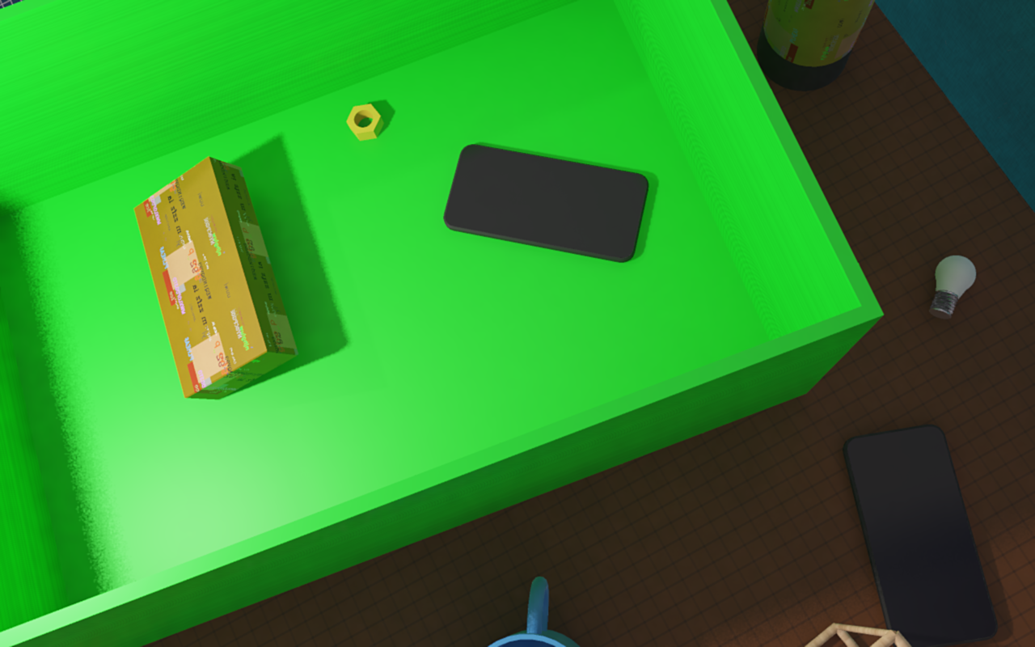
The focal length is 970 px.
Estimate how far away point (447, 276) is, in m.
0.799
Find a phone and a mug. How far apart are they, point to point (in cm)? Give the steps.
Phone: at (919, 537), depth ≈ 70.7 cm
Mug: at (536, 623), depth ≈ 63.7 cm
Offset across the image ≈ 28.3 cm
Depth offset = 70.7 - 63.7 = 7.0 cm
Total distance = √(offset across the image² + depth offset²) = √(28.3² + 7.0²) = 29.2 cm
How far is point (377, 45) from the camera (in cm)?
81.4
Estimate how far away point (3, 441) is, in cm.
74.9
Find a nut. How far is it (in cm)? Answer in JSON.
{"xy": [359, 116], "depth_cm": 83.8}
